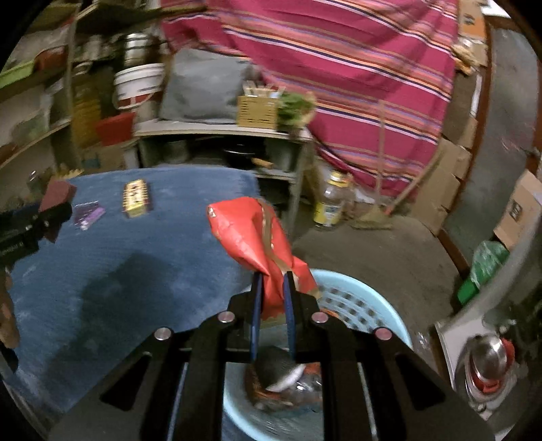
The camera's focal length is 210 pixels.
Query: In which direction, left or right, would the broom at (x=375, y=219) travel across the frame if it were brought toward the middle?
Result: left
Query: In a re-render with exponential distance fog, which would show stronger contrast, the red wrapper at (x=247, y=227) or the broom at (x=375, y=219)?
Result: the red wrapper
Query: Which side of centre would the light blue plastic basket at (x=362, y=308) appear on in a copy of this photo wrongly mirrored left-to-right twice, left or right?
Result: right
